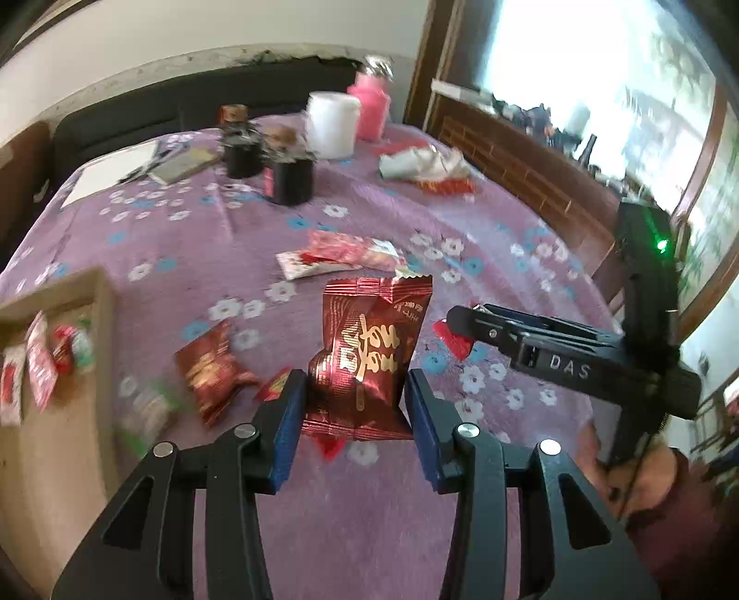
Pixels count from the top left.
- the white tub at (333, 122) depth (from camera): 15 in
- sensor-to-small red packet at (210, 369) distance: 6 in
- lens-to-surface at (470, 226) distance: 14 in
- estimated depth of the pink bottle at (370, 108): 18 in
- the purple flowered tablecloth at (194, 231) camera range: 10 in
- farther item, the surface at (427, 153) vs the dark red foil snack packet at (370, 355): the surface at (427, 153)
